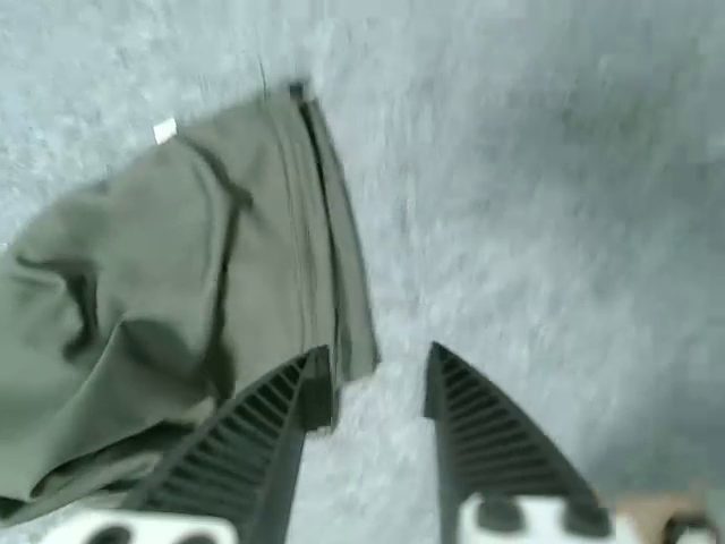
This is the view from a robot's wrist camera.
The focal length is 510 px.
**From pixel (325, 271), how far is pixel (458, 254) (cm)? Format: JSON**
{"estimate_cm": 6.8}

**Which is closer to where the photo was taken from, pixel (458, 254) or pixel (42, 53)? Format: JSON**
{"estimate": "pixel (458, 254)"}

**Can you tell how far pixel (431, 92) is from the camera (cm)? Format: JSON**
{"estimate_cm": 25.0}

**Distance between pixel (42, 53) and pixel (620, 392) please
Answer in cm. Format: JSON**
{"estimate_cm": 36.2}

